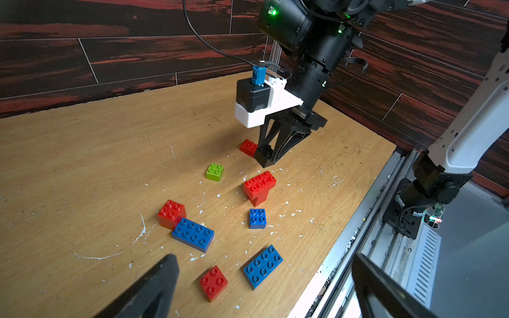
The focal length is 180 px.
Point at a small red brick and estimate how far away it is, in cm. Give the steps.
Location: (214, 282)
Endpoints: (205, 274), (220, 292)
Size in pixels = sqrt((220 - 205)^2 + (292 - 274)^2) = 23 px
Actual size ≈ 3.3 cm
Depth = focal length * actual size / size in pixels = 180 * 3.3 / 23 = 25.8 cm
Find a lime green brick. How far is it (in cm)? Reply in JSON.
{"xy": [215, 171], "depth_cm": 39.9}
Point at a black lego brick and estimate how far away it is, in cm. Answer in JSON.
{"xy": [264, 157], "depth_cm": 30.8}
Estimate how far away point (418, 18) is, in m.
0.545
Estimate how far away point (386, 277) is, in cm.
7.4
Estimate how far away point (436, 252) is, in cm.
38.6
